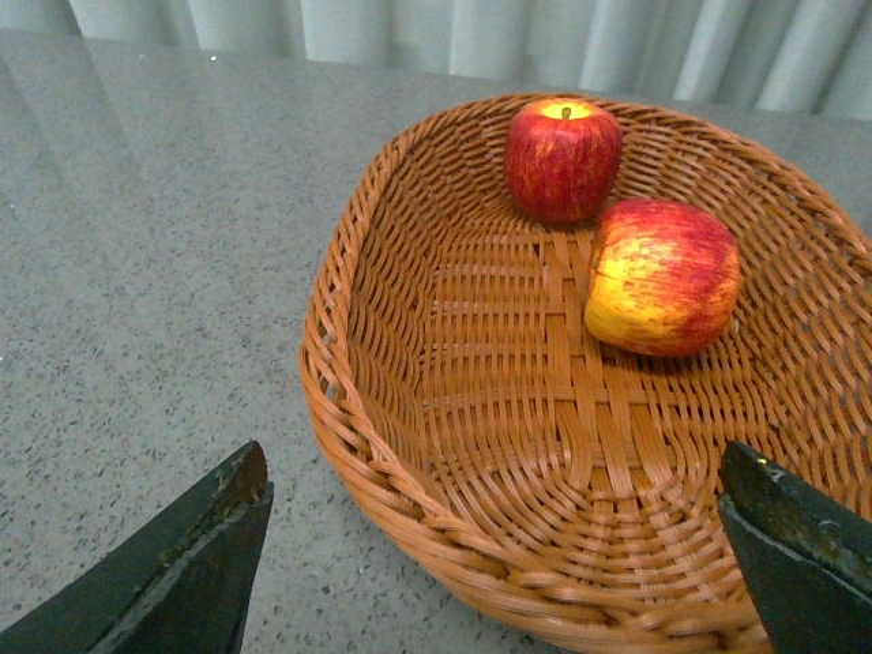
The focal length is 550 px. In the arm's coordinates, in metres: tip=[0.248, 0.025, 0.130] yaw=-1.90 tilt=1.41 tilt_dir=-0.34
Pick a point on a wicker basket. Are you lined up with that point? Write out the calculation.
Wicker basket: pixel (537, 462)
Going straight down, the gripper lands at: (464, 574)
Offset right in the picture ≈ 0.036 m
Offset up in the picture ≈ 0.069 m
Picture right, in the arm's axes = (cos(yaw), sin(yaw)) = (cos(-1.90), sin(-1.90)) = (-0.323, -0.946)
Picture up, in the arm's axes = (-sin(yaw), cos(yaw)) = (0.946, -0.323)
Move = offset right × picture right + offset up × picture up = 0.036 × (-0.323, -0.946) + 0.069 × (0.946, -0.323) = (0.054, -0.056) m
Target = tip + move = (0.248, 0.025) + (0.054, -0.056) = (0.302, -0.031) m
Distance to move = √(0.054² + (-0.056)²) = 0.078 m
Lined up (within 0.02 m)? 0.078 ≥ 0.02, so no
